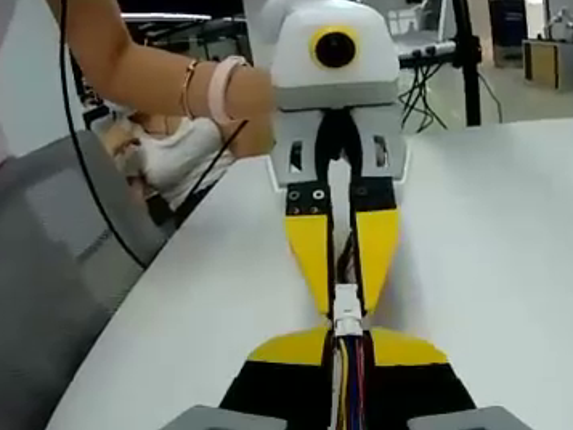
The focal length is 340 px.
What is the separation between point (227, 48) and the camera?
516.6 centimetres

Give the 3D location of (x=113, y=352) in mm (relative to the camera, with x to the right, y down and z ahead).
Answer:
(-148, 116, 241)

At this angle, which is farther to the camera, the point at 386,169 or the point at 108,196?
the point at 108,196

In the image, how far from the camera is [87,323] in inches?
10.77

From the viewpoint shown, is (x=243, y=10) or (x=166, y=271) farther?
(x=243, y=10)

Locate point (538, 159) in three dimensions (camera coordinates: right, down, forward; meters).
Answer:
(0.336, -0.069, 0.359)

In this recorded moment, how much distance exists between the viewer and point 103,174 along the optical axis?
0.355 m

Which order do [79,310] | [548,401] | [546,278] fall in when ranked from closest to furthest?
[548,401]
[546,278]
[79,310]

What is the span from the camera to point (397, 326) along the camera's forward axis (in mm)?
209

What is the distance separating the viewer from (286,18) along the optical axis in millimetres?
175

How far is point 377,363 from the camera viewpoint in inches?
3.37

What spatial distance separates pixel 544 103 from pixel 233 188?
399.2 centimetres

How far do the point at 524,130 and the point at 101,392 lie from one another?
0.660 metres

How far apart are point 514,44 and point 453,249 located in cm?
600.1

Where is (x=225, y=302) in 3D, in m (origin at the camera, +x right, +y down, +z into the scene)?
(-0.052, 0.073, 0.275)

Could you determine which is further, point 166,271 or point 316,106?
point 166,271

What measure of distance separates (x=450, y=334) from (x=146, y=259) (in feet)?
1.054

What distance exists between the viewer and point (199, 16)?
5.144 m

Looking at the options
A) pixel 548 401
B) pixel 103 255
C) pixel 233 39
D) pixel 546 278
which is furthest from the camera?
pixel 233 39

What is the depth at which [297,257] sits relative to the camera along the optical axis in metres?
0.156

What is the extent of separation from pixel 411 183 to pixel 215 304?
26.5cm

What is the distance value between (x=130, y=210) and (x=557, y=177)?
512 mm

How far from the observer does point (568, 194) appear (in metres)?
0.269
